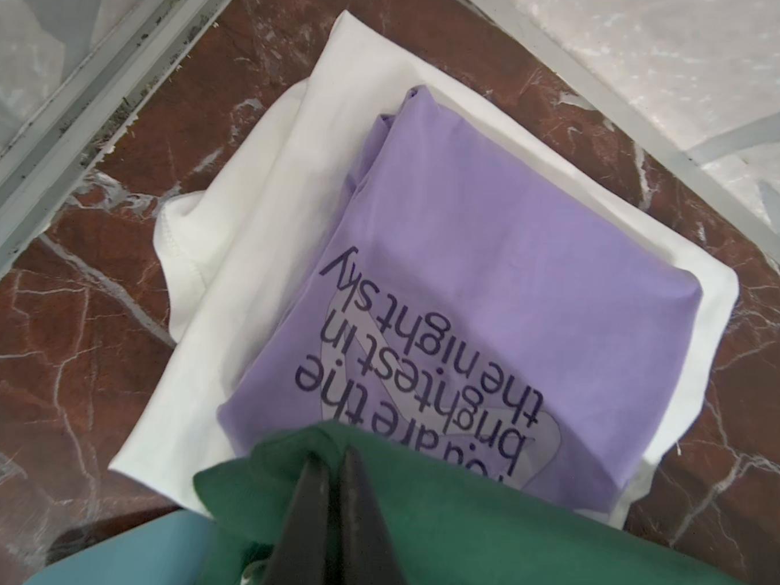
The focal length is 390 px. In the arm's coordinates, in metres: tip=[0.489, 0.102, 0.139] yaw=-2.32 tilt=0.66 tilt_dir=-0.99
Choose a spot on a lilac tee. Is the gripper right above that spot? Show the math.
Lilac tee: pixel (500, 266)
Spot straight below the gripper: (299, 412)
Error right in the picture ≈ 0.103 m
Error up in the picture ≈ 0.061 m
Picture right, in the arm's axes = (cos(yaw), sin(yaw)) = (cos(-2.32), sin(-2.32)) = (-0.681, -0.732)
Picture up, in the arm's axes = (-sin(yaw), cos(yaw)) = (0.732, -0.681)
Move = error right × picture right + error up × picture up = 0.103 × (-0.681, -0.732) + 0.061 × (0.732, -0.681) = (-0.025, -0.117) m
Goal = tip + move = (0.489, 0.102) + (-0.025, -0.117) = (0.464, -0.015) m
Length of the move = √((-0.025)² + (-0.117)²) = 0.120 m
Lined up (within 0.02 m)? 0.120 ≥ 0.02, so no
